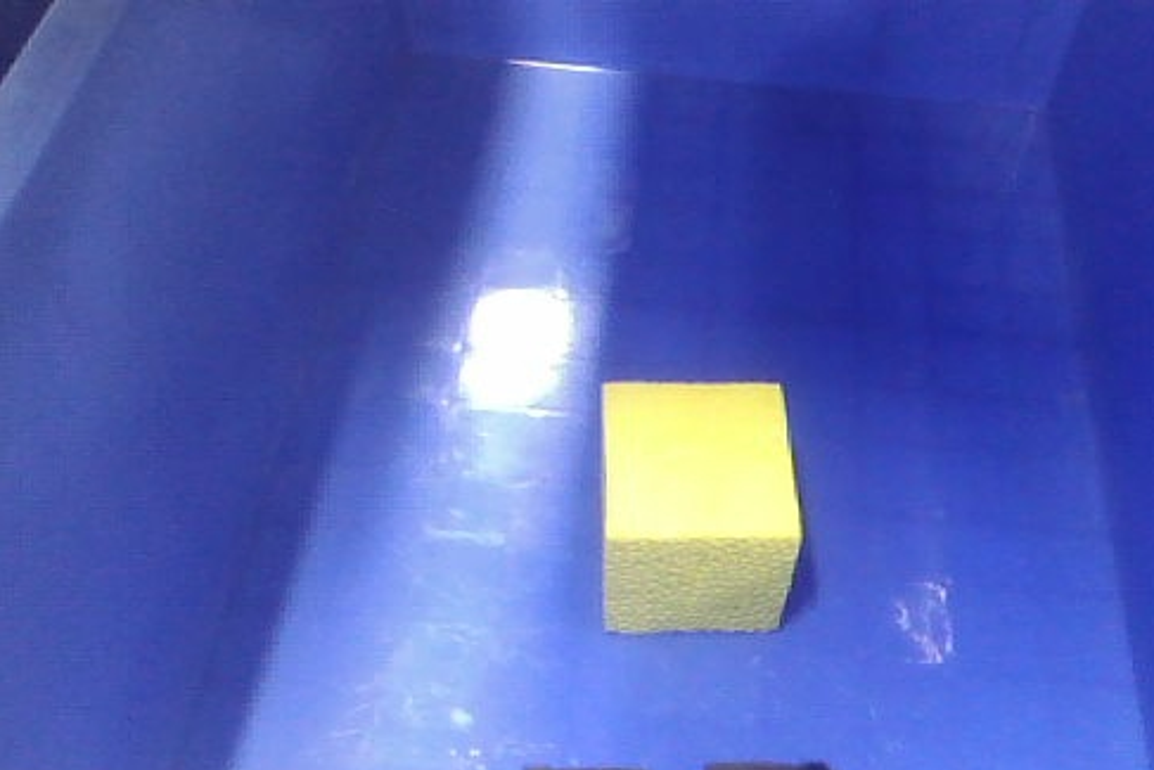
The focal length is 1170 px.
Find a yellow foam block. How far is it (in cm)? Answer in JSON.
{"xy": [697, 508], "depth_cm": 34.1}
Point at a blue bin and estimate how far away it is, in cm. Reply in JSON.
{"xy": [133, 358], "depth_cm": 31.1}
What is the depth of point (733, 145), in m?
0.541
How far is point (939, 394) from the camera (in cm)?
45.3
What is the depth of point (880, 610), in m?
0.393
